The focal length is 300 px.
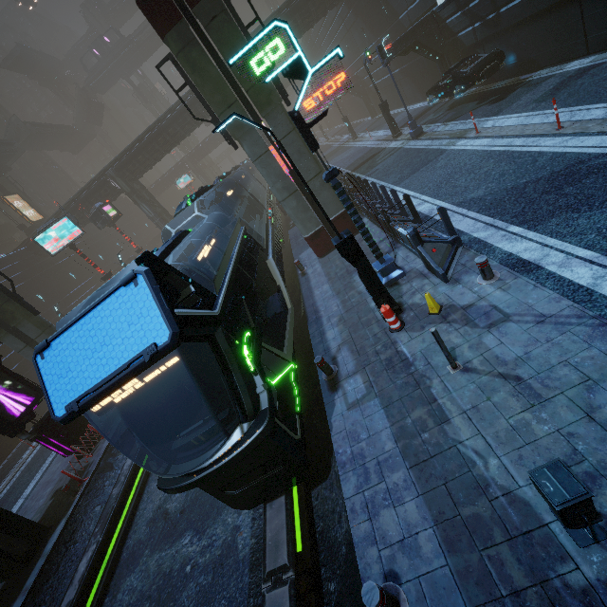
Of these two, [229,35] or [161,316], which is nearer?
[161,316]

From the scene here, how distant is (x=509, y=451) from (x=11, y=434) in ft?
52.4

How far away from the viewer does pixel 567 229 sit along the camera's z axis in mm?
6473

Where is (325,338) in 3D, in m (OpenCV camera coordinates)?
(0.65, 1.01, 8.84)

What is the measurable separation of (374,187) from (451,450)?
437 inches

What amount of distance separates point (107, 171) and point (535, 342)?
1427 inches

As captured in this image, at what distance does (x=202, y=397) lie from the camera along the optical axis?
4512mm

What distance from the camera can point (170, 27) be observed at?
9.42m

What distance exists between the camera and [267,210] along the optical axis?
1948cm

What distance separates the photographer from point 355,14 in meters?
26.8

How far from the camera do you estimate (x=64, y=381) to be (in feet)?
15.3

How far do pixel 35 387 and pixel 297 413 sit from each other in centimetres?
1258

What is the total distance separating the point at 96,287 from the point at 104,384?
3967 cm

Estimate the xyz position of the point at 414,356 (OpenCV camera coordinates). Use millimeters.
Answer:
(2355, 1112, 6414)

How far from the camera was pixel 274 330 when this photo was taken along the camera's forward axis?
26.7ft

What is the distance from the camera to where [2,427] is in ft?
36.6

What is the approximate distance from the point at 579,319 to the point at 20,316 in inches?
744

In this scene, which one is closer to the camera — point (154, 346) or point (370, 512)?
point (154, 346)

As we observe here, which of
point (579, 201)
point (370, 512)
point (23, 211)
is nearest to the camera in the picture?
point (370, 512)

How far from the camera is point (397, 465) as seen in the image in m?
4.98

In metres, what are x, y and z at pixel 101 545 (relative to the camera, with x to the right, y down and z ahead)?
(-5.81, 6.99, 8.75)

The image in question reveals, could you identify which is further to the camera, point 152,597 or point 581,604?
point 152,597

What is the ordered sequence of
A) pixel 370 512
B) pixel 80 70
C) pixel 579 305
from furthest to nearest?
1. pixel 80 70
2. pixel 579 305
3. pixel 370 512
